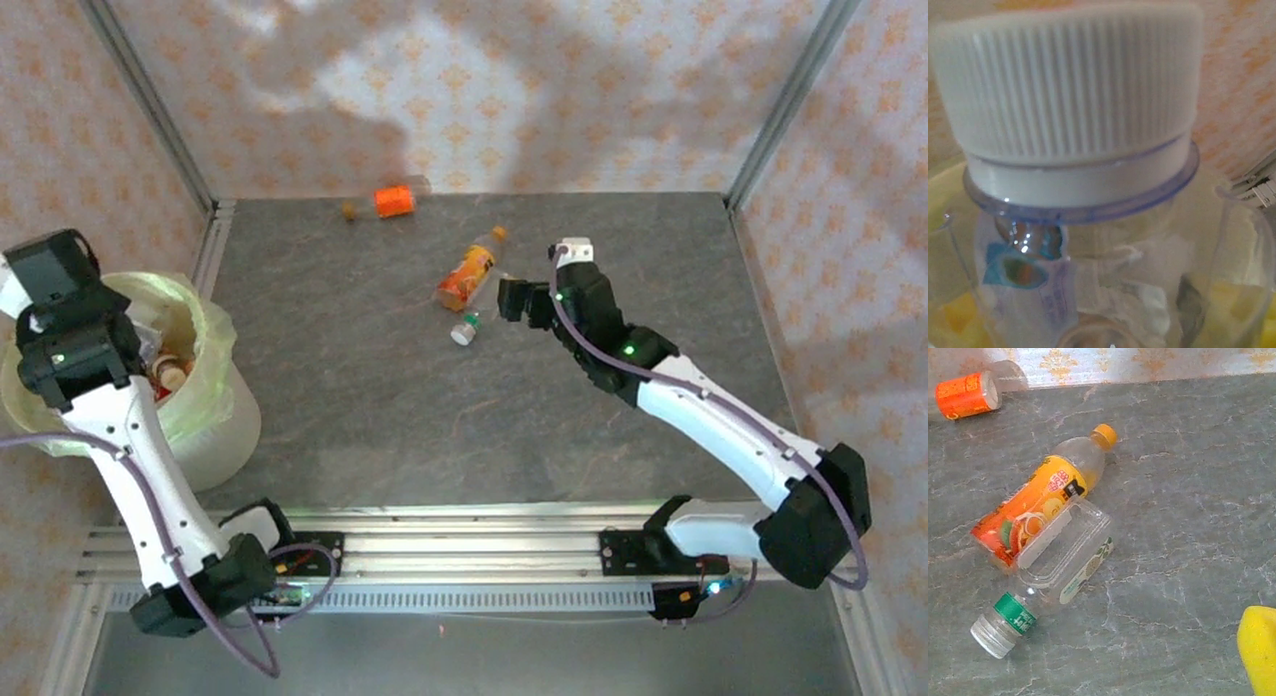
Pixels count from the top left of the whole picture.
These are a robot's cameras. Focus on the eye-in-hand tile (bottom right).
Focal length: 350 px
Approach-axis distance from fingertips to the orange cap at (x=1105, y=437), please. It's 331 millimetres.
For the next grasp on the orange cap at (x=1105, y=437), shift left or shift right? Right, no doubt.
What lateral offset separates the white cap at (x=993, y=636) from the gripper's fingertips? About 60 millimetres to the left, I think.
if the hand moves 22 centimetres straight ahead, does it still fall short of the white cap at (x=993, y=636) no
